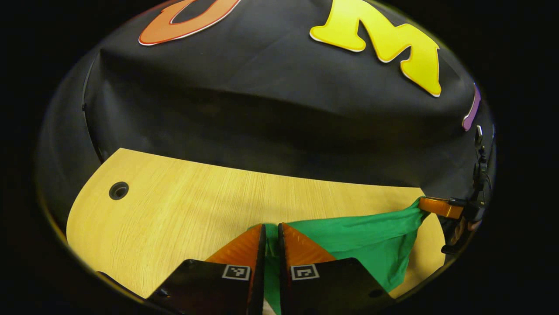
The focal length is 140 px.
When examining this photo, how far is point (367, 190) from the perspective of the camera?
13.16 inches

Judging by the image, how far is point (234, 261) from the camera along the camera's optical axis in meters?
0.06

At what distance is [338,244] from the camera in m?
0.15

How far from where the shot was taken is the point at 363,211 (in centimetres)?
26.3

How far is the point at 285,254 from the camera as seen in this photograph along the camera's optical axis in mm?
74

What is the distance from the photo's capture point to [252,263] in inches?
2.42

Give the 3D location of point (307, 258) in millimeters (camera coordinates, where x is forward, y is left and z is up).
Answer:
(66, -18, -72)

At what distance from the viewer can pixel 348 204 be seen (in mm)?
275

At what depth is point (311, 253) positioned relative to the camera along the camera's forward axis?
2.82 inches

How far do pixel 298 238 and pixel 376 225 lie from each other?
18.4 cm

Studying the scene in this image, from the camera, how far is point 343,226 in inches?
7.29

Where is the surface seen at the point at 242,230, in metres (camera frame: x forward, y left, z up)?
(0.195, 0.058, -0.133)

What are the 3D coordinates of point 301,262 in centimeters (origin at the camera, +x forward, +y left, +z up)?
(6.3, -1.4, -7.4)
